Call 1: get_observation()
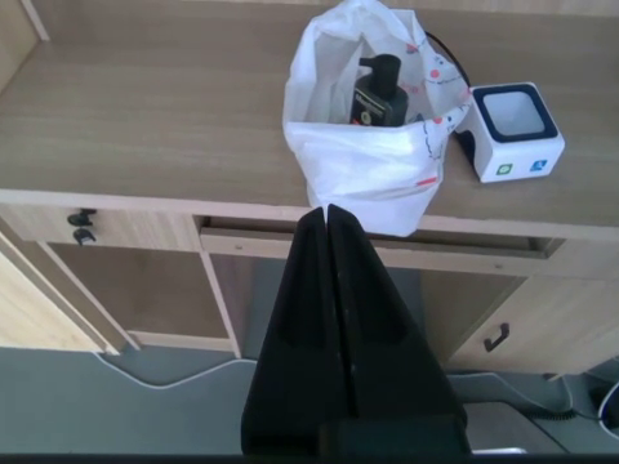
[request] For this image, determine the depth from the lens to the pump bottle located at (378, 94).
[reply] 49.6 cm.
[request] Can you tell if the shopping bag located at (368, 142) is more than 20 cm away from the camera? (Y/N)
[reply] Y.
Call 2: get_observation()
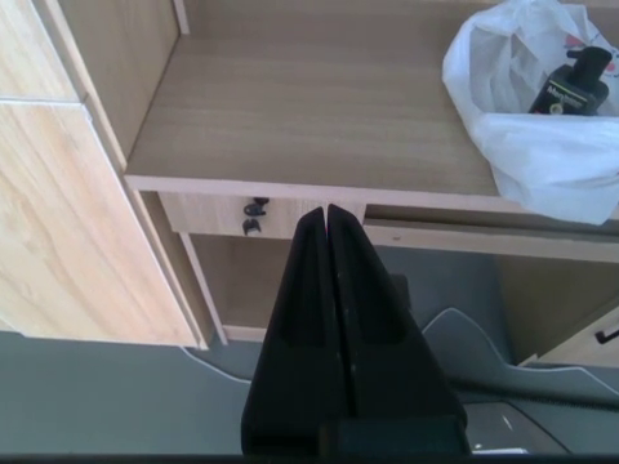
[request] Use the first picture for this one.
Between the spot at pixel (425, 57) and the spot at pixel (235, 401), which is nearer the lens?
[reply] The spot at pixel (425, 57).
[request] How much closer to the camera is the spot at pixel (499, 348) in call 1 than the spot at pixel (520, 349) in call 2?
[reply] 21.4 cm.
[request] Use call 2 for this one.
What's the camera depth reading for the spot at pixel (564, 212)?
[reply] 51.6 cm.
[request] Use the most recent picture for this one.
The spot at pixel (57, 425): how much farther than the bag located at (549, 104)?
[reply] 43.4 cm.
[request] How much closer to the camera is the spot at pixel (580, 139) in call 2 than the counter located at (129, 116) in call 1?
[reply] 11.7 cm.
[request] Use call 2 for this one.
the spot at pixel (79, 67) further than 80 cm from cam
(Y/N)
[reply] N.
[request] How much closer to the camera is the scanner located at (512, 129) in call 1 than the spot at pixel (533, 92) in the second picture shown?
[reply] 12.4 cm.
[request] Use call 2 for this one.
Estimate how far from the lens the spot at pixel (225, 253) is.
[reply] 99.5 cm.
